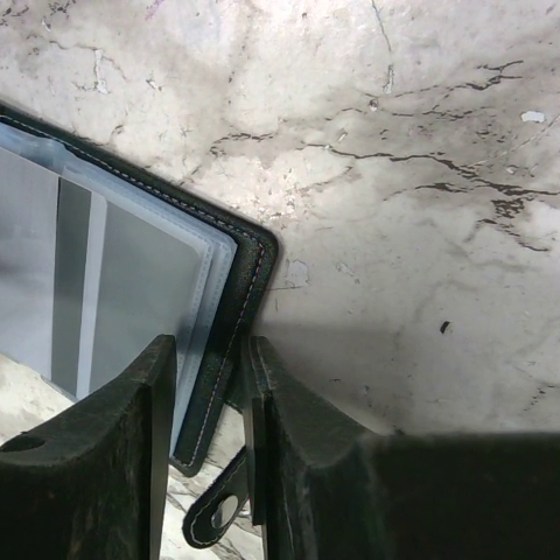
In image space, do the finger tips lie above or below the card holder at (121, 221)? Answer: below
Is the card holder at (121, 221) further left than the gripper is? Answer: yep
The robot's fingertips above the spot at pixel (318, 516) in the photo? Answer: yep
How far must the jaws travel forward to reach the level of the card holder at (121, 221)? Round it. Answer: about 0.03 metres
